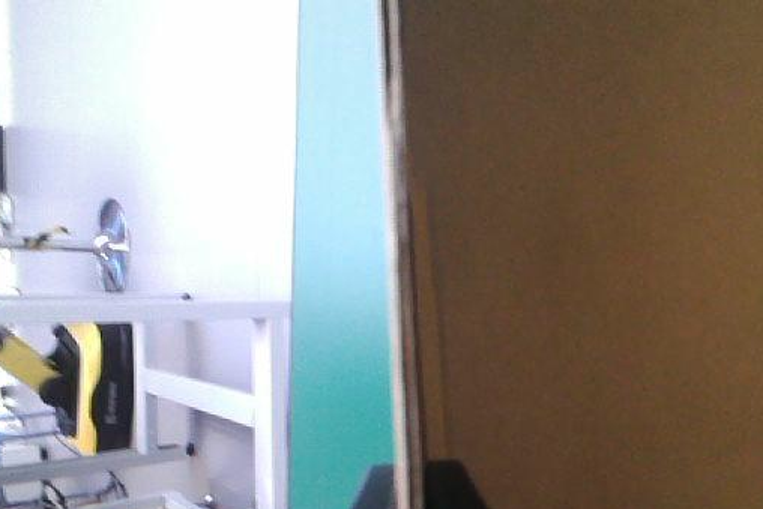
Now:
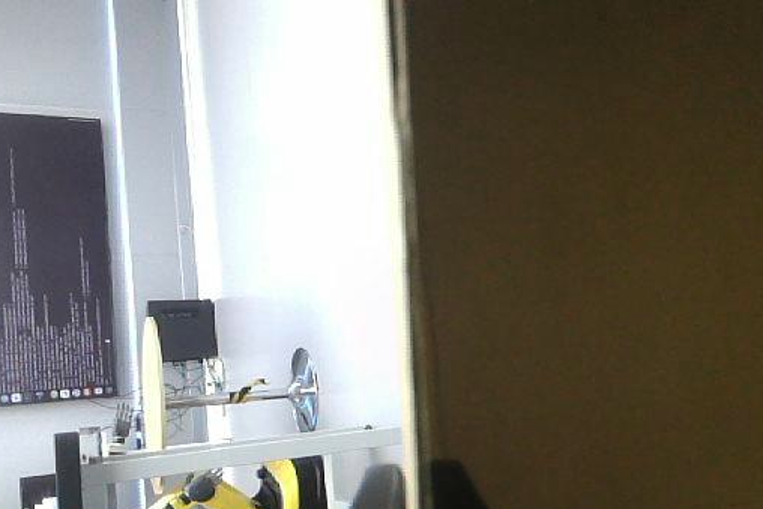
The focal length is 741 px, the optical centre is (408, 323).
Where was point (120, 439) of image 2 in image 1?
out of view
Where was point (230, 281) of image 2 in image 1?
[26, 107]
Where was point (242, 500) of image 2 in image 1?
[34, 358]
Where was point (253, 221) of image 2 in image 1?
[61, 44]
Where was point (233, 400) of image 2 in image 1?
[27, 246]
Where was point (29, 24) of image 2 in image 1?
out of view
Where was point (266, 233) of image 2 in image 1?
[78, 61]
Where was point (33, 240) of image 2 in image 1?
out of view
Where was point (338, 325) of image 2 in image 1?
[161, 181]
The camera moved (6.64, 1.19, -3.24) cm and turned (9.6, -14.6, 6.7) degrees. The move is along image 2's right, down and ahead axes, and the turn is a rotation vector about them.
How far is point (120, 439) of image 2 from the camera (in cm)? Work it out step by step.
Match in image 1: out of view, so can't triangulate
Estimated depth ≈ 340.9 cm
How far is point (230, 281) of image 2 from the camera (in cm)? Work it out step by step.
Match in image 1: (26, 107)
Lens distortion: small
Without the rotation = (26, 107) rotated by (-9.6, 14.6, -6.7) degrees = (236, 280)
Disparity in x = 236 - 230 = 6 px, too small to triangulate
Estimated depth ≈ 441.1 cm
